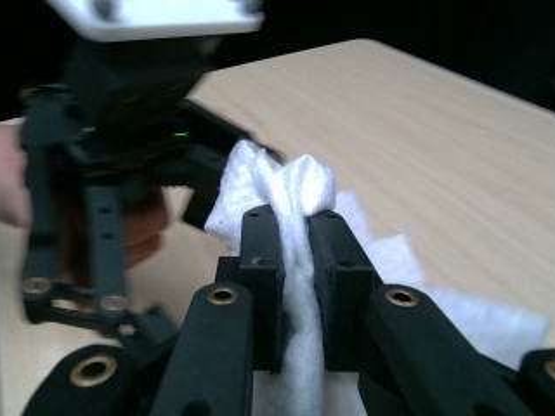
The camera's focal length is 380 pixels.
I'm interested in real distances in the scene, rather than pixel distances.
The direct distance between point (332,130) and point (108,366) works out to 16in.
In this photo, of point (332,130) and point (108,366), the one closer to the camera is point (108,366).
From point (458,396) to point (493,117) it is 19in.
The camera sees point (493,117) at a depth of 18in.
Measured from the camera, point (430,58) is 58in away.
